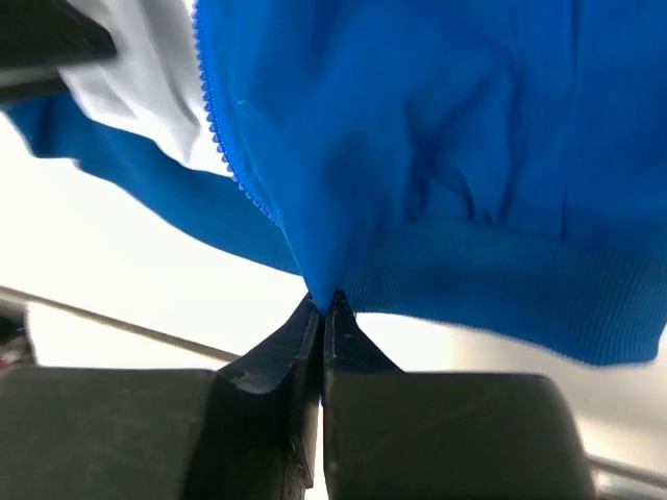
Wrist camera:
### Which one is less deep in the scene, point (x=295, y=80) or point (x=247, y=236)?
Point (x=295, y=80)

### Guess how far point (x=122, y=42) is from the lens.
17.7 cm

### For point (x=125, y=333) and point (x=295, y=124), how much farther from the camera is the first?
17.0 cm

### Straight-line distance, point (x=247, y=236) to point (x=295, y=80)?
10.3 cm

